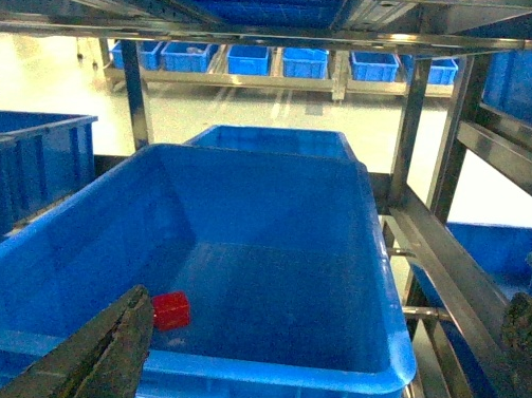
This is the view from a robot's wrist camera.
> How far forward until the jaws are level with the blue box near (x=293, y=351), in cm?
Looks like 27.0 cm.
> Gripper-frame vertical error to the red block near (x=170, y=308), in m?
It's 0.281 m down.
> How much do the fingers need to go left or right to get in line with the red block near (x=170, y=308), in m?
0.147 m left, more or less.
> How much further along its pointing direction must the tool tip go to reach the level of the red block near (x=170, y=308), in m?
0.294 m from the fingertips.
